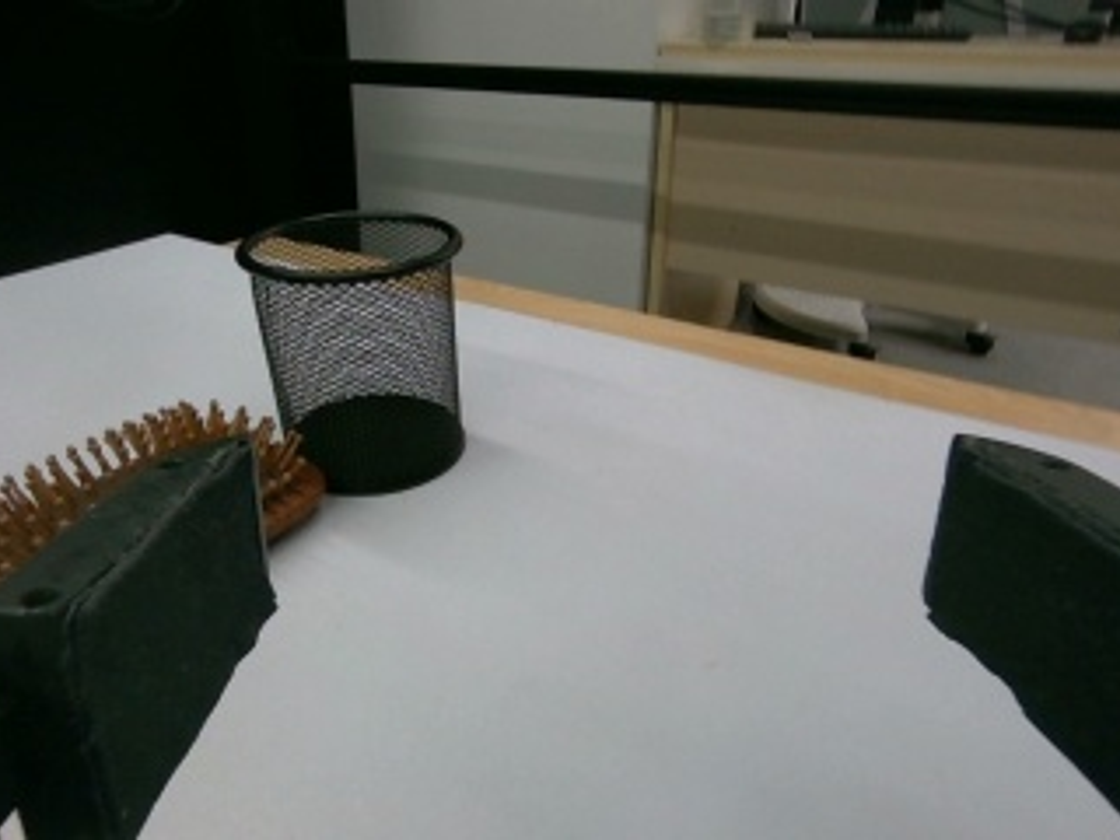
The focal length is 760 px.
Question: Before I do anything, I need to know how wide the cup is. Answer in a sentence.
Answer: The breadth of the cup is about 7.4 centimetres.

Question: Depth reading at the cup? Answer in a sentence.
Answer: The estimated depth of the cup from the camera is 29.1 centimetres.

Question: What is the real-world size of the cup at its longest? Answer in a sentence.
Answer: At full length, the cup measures close to 12.7 centimetres.

